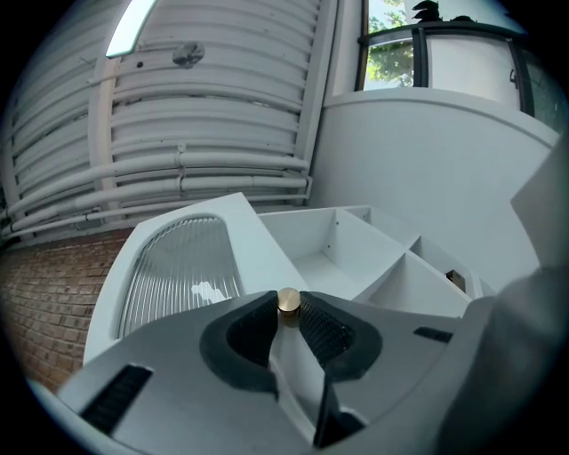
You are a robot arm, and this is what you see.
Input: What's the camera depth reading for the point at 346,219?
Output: approx. 0.533 m
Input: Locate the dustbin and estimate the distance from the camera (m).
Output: This photo doesn't show any dustbin.
